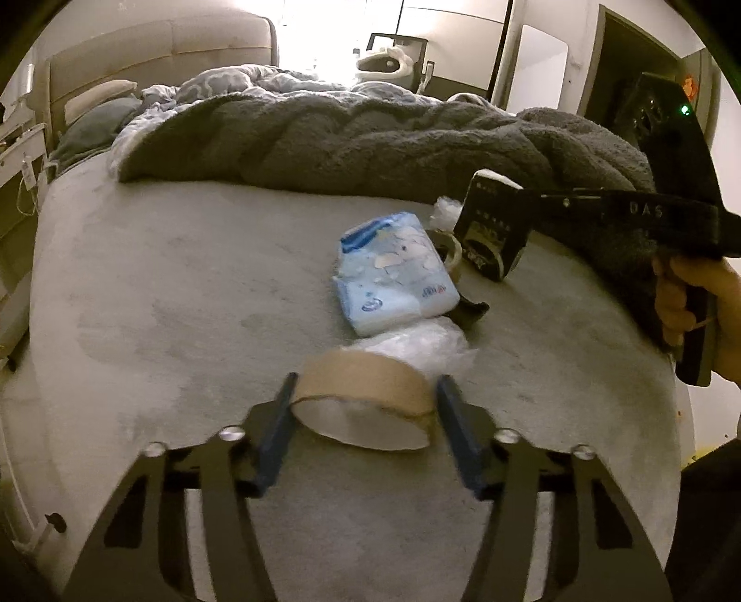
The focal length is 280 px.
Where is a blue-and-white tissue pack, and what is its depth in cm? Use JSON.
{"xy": [392, 279], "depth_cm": 14.7}
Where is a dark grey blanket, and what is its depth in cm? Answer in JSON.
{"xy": [371, 141], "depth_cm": 24.3}
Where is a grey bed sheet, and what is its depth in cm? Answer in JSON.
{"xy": [176, 299], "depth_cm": 15.1}
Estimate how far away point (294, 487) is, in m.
0.093
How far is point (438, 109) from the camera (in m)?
0.352
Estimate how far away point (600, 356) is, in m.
0.157
